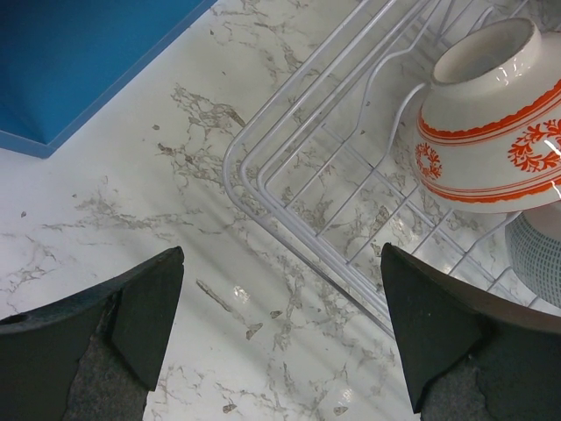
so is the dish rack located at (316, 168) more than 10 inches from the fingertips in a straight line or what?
no
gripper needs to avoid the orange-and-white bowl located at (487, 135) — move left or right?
left
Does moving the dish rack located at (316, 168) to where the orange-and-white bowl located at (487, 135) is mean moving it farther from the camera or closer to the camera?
closer
